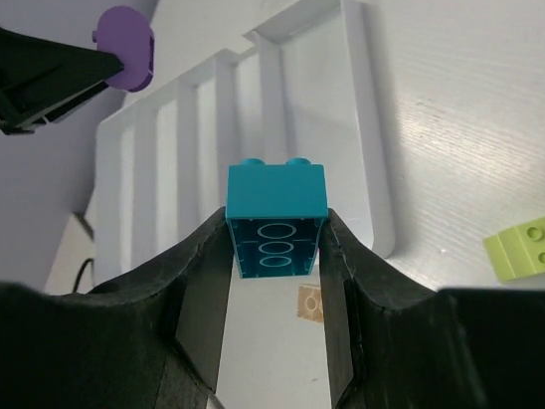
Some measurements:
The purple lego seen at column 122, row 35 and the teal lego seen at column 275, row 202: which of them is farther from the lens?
The purple lego.
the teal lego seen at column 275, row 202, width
3.2 centimetres.
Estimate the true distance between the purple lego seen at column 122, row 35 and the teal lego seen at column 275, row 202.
23.4 centimetres.
